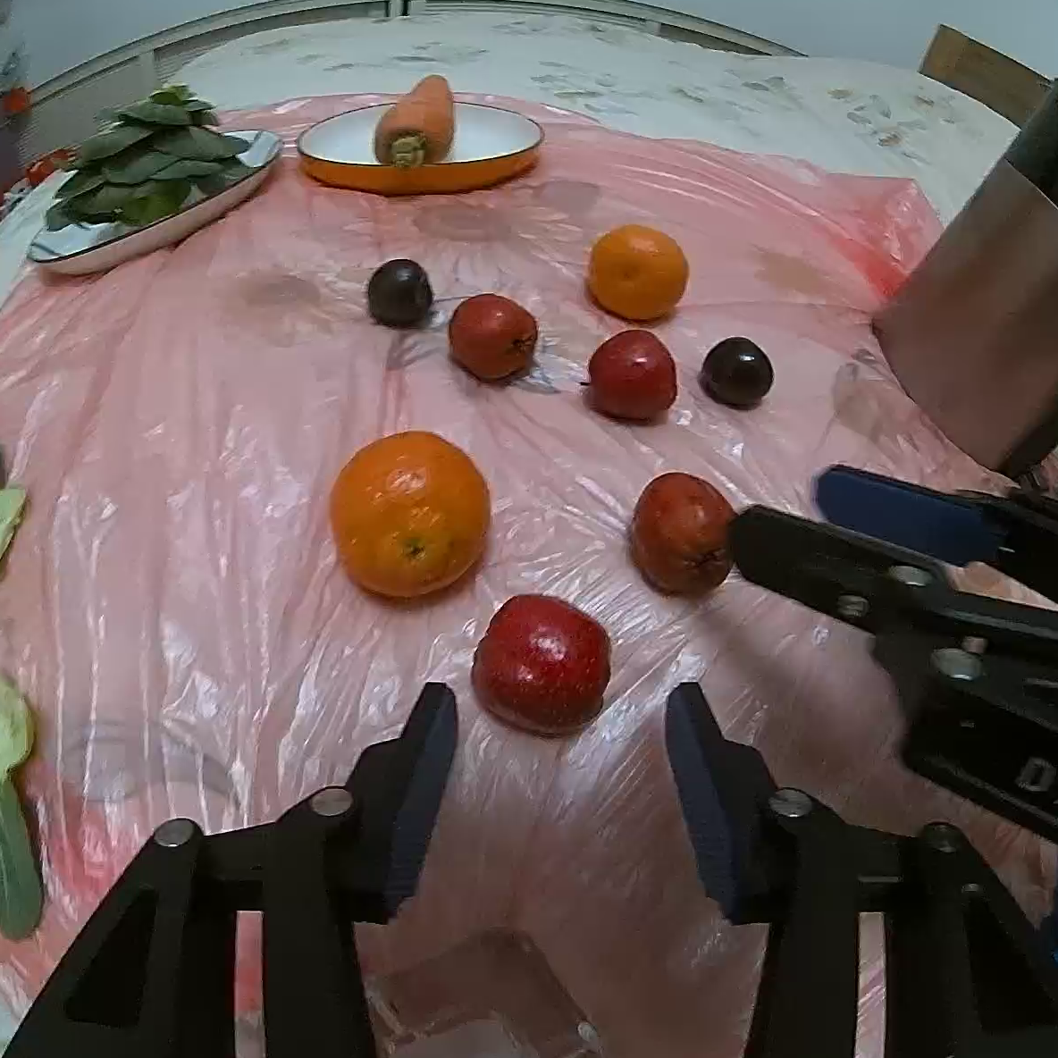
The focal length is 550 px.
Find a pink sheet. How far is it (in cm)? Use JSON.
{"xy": [174, 406], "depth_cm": 15.4}
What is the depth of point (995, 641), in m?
0.069
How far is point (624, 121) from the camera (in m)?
0.377
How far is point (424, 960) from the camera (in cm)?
10.1
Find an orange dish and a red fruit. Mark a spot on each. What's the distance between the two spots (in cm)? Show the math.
Orange dish: pixel (497, 144), depth ≈ 30.0 cm
Red fruit: pixel (541, 656), depth ≈ 12.4 cm
Offset in the image plane ≈ 31.0 cm
Depth offset = 30.0 − 12.4 = 17.6 cm
Total distance = √(offset in the image plane² + depth offset²) = √(31.0² + 17.6²) = 35.6 cm
